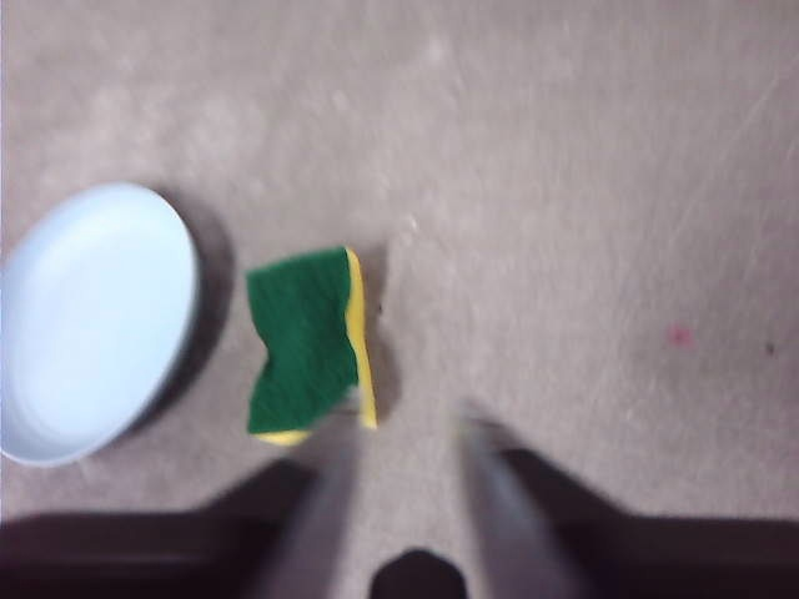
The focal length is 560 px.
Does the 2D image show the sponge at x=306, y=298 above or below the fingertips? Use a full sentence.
In the 2D image, the sponge at x=306, y=298 is above the fingertips.
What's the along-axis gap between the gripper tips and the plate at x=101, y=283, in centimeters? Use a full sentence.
The remaining forward travel before the fingers are even with the plate at x=101, y=283 is 27.3 centimeters.
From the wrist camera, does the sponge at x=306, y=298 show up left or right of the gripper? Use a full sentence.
Aligning the TCP with the sponge at x=306, y=298 requires a shift to the left.
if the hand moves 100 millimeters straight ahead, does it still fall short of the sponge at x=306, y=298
yep
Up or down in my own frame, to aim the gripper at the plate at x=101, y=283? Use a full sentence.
For pointing at the plate at x=101, y=283, the required vertical shift in the gripper's own frame is down.
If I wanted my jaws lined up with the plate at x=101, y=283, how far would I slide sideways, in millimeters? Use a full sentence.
The arm's lateral step to align the jaws with the plate at x=101, y=283 is 223 millimeters left.
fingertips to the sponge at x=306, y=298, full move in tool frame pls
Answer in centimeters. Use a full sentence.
In gripper coordinates, the offset from the fingertips to the sponge at x=306, y=298 is 5.6 centimeters left, 4.0 centimeters down and 17.3 centimeters forward.
